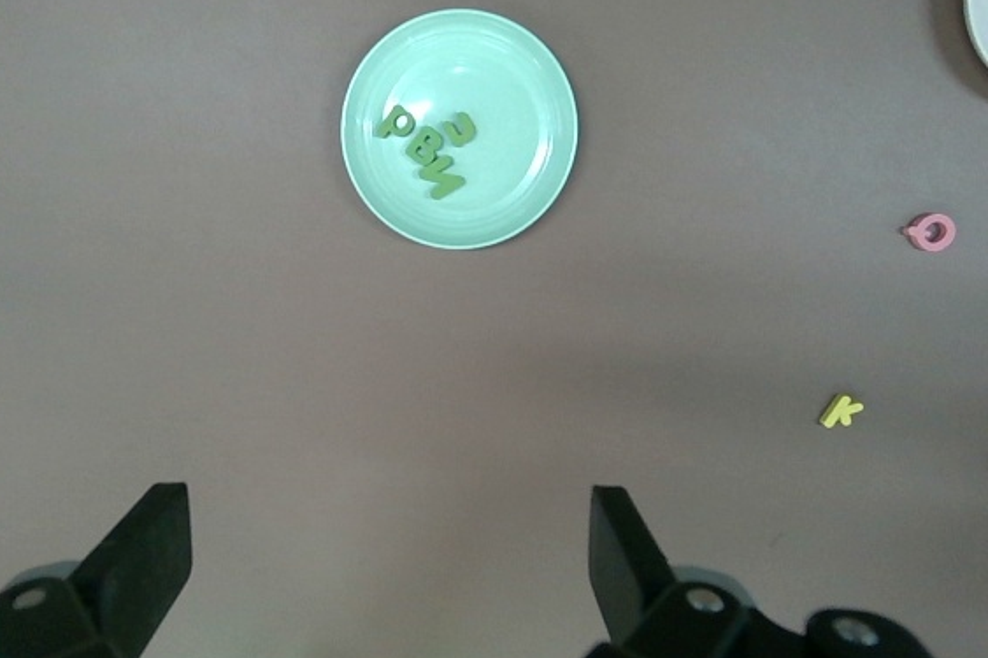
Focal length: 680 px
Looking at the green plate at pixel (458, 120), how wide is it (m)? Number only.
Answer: 0.198
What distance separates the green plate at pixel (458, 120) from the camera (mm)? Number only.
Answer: 589
